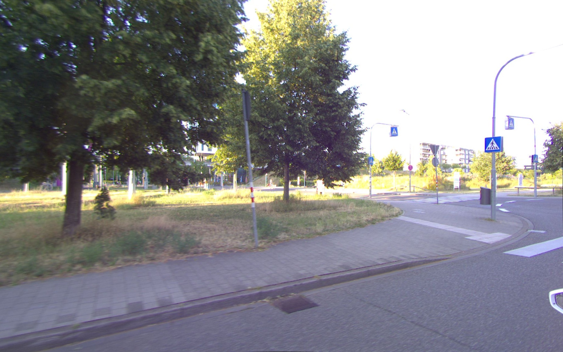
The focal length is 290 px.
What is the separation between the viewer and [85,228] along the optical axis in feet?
21.9

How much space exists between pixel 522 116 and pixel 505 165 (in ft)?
81.3

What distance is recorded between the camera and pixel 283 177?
14302 mm

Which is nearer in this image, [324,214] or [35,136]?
[35,136]

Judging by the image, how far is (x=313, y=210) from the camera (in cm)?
1229

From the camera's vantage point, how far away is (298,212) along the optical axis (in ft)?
39.7

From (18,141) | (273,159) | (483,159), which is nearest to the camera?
(18,141)

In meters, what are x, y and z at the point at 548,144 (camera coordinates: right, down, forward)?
(25.01, -3.03, 27.27)

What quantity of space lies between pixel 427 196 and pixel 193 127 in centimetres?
2123

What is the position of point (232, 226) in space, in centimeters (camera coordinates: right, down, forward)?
(-153, 137, 856)

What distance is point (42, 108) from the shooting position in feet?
16.7

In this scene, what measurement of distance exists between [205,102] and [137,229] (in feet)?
11.7

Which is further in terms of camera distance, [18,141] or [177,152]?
[177,152]

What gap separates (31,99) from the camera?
5.20m

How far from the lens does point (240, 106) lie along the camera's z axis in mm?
5814

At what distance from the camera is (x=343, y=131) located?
14.2 meters

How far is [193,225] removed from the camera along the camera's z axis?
8.61m

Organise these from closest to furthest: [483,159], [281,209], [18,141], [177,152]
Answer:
[18,141]
[177,152]
[281,209]
[483,159]

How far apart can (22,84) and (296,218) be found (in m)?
7.55

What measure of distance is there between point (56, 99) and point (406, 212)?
1159 cm

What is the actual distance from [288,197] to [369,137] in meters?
12.9

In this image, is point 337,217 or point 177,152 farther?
point 337,217

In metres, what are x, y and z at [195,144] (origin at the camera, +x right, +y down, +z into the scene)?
(-2.88, -1.06, 9.46)
